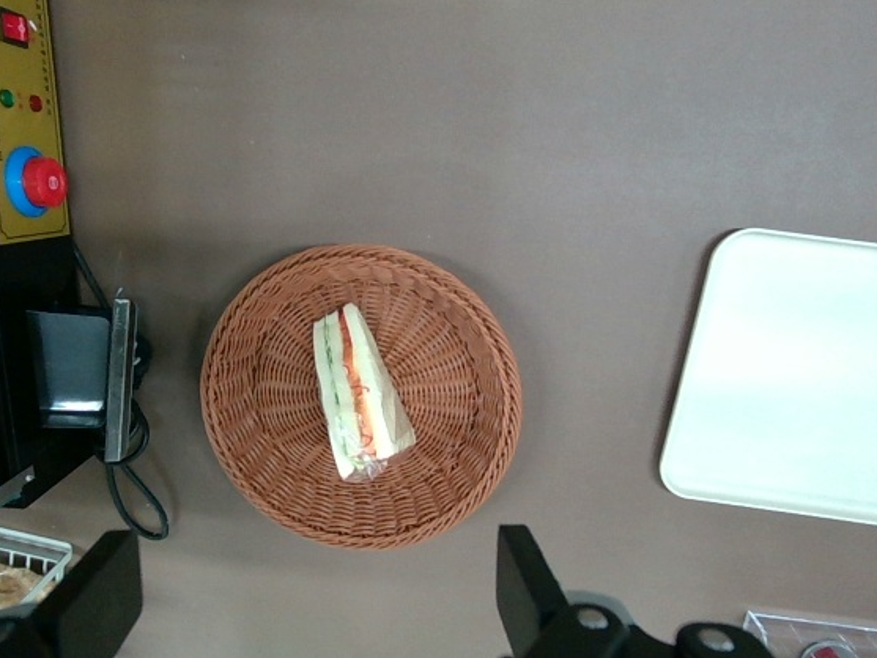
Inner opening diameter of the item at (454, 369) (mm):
273
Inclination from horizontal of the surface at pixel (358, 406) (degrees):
43
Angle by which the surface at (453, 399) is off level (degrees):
3
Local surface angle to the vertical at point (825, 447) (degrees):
90
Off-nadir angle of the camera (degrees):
14
